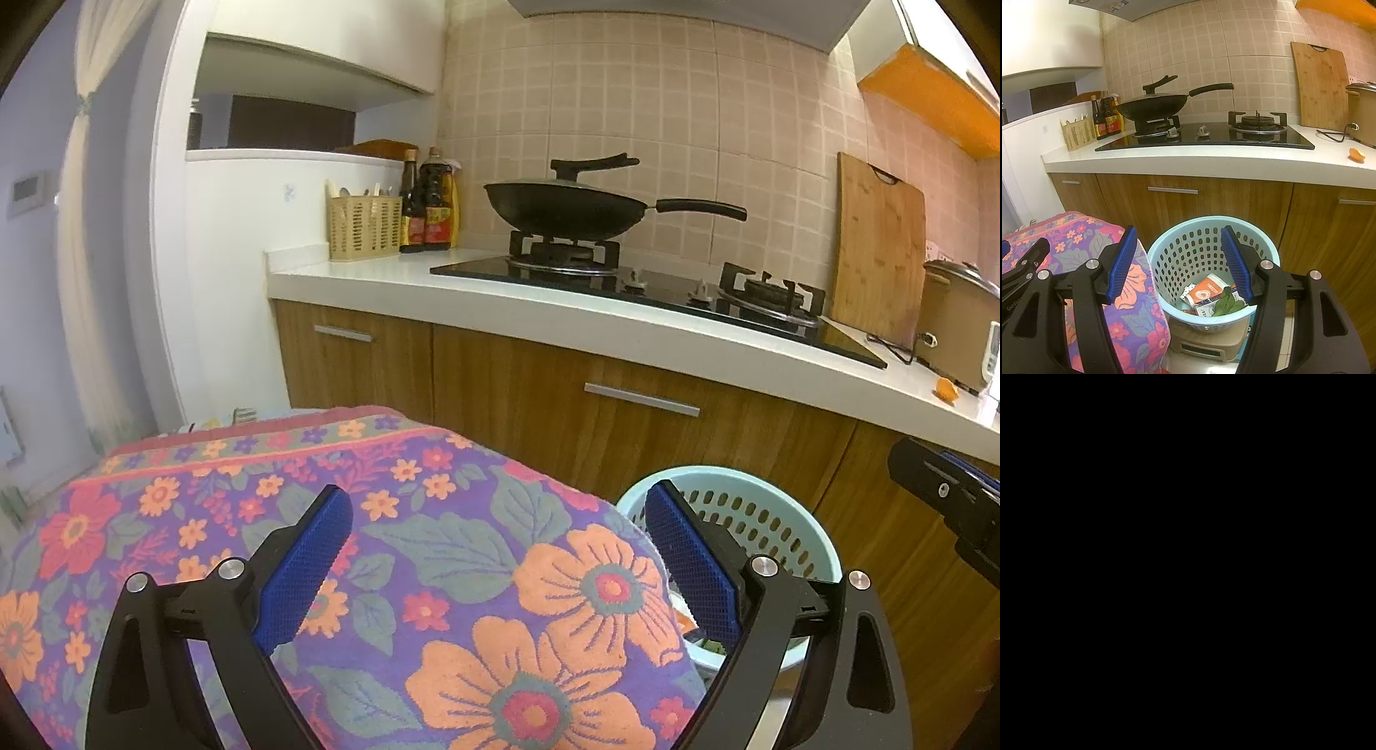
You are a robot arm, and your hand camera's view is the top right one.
[request] What is the distance between the camera and the floral towel near (1135, 287)?
[reply] ~0.227m
[request] Quick one: depth of the small carton near (1206, 311)?
[reply] ~0.354m
[request] what depth is point (1249, 275) at
[reply] ~0.072m
[request] Estimate the camera's range to the utensil basket near (1079, 134).
[reply] ~0.757m
